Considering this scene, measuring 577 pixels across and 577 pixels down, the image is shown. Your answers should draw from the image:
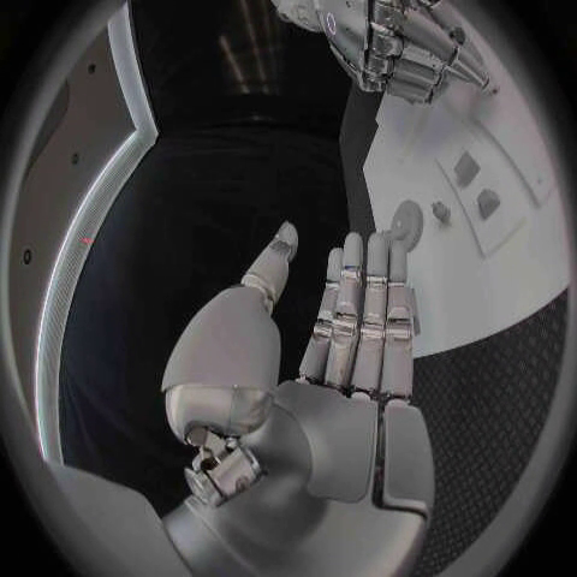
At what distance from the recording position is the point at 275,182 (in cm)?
91.4

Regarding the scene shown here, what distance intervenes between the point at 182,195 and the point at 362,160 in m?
1.10

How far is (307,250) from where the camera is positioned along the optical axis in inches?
32.24

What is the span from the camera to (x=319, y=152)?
99.5 centimetres

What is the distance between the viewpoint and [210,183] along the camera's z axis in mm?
916

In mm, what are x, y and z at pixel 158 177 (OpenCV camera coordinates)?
(-1061, -724, 949)

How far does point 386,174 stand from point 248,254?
0.69m

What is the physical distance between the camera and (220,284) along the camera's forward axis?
76.6cm

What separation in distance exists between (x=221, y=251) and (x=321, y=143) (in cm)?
93.6

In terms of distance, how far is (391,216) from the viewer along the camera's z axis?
0.21 meters

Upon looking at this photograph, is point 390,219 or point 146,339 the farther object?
point 146,339

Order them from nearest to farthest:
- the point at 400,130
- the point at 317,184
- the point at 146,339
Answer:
the point at 400,130
the point at 146,339
the point at 317,184

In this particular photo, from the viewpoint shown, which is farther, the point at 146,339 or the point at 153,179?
the point at 153,179

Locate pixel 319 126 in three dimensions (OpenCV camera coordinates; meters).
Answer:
(0.207, -0.956, 0.974)

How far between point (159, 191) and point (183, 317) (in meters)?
0.85

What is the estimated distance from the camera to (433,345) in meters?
0.13

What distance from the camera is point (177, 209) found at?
2.859 ft

